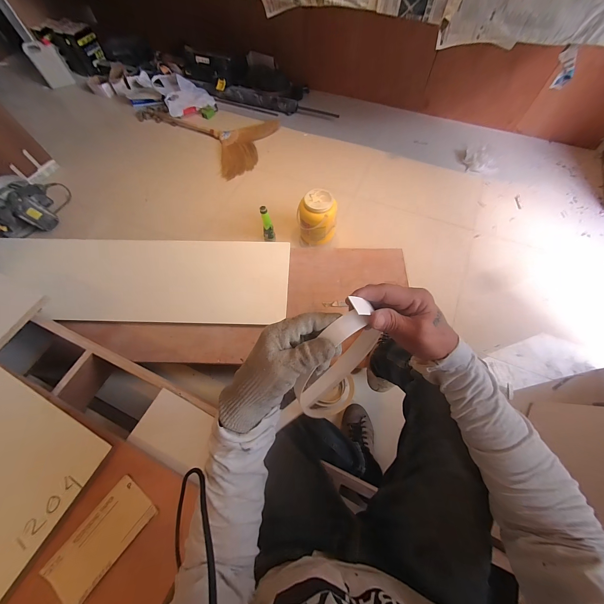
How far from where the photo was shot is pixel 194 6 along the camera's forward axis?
1563 mm

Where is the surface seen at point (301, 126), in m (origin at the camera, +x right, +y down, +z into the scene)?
(-0.003, -1.152, 1.706)

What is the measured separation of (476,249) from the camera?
117.5cm

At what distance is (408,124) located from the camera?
1.553 metres

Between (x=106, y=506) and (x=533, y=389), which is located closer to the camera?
(x=106, y=506)

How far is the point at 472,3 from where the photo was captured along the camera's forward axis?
90.5cm

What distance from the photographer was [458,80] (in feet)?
4.931

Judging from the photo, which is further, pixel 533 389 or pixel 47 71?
pixel 47 71

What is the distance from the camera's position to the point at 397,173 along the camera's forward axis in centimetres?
143.2

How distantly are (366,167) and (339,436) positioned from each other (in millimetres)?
1387

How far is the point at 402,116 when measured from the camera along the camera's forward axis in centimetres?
155.8

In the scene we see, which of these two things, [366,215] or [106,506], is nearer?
[106,506]

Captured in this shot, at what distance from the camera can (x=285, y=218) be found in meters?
1.375

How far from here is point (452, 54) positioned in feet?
4.585

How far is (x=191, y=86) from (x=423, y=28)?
1.384 m

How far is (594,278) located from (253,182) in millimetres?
1732

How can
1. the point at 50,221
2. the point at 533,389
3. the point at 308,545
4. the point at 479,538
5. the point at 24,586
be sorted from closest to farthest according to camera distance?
the point at 479,538 < the point at 308,545 < the point at 24,586 < the point at 533,389 < the point at 50,221

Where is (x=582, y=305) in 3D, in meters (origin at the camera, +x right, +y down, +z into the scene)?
(1.254, 0.017, 1.161)

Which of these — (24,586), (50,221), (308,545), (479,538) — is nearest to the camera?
(479,538)

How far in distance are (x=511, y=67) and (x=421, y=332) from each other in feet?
6.347

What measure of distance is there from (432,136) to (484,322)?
1129 millimetres

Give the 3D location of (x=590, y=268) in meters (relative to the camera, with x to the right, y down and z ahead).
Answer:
(1.349, -0.156, 1.218)

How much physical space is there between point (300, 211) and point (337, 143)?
2.573 ft
